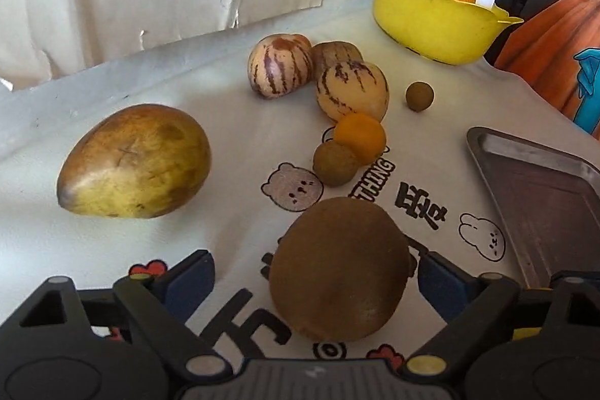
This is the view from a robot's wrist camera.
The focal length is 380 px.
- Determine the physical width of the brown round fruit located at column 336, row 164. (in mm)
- 25 mm
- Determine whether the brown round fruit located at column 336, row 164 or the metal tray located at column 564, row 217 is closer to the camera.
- The brown round fruit
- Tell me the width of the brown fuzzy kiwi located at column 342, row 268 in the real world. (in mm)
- 51 mm
